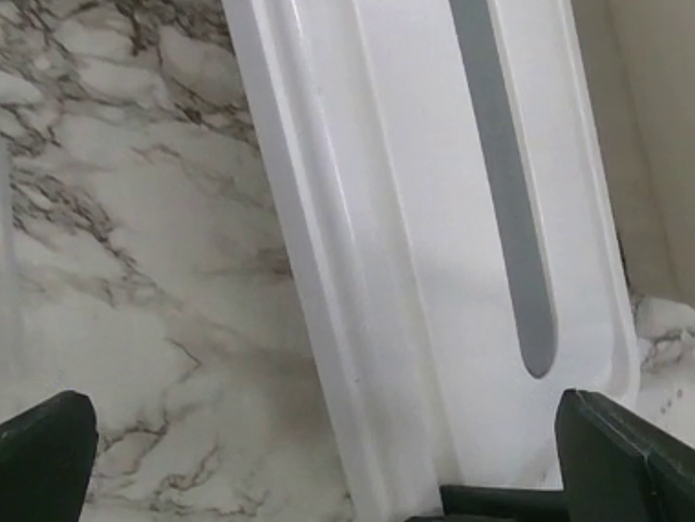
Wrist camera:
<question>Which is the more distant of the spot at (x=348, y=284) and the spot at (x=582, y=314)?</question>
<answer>the spot at (x=582, y=314)</answer>
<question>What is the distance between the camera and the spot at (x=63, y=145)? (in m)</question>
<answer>0.289 meters from the camera.</answer>
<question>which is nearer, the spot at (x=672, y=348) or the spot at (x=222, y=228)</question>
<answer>Looks like the spot at (x=222, y=228).</answer>
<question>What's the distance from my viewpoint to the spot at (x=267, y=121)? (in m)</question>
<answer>Depth: 0.213 meters.</answer>
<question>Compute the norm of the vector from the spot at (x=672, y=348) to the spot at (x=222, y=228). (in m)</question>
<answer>It comes to 0.313 meters.</answer>
